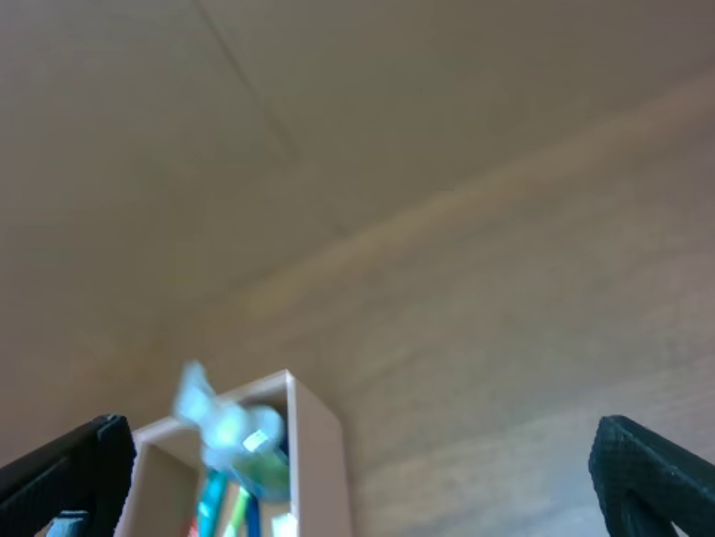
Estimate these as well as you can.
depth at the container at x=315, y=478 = 40.5 centimetres
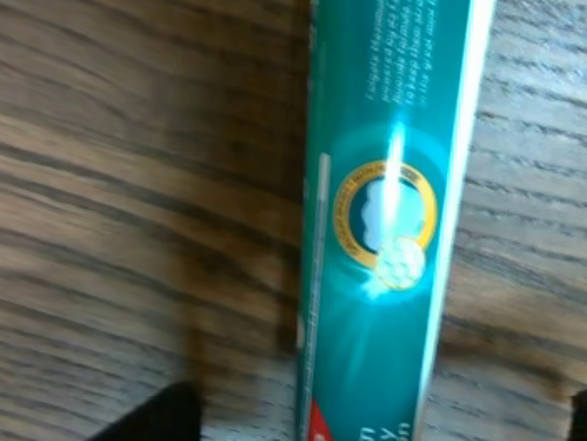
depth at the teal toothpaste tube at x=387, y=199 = 7.3 centimetres
